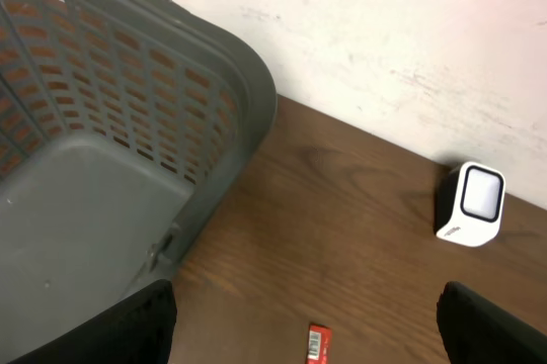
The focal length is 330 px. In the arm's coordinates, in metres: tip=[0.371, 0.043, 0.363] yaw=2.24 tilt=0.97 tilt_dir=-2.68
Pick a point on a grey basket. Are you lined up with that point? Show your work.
Grey basket: pixel (127, 96)
Spot straight below the gripper: (218, 339)
Error right in the picture ≈ -0.142 m
Error up in the picture ≈ 0.246 m
Picture right, in the arm's axes = (cos(yaw), sin(yaw)) = (cos(2.24), sin(2.24)) = (-0.620, 0.784)
Picture up, in the arm's axes = (-sin(yaw), cos(yaw)) = (-0.784, -0.620)
Move = error right × picture right + error up × picture up = -0.142 × (-0.620, 0.784) + 0.246 × (-0.784, -0.620) = (-0.105, -0.264) m
Goal = tip + move = (0.371, 0.043) + (-0.105, -0.264) = (0.266, -0.221) m
Distance to move = √((-0.105)² + (-0.264)²) = 0.284 m
Lined up (within 0.02 m)? 0.284 ≥ 0.02, so no
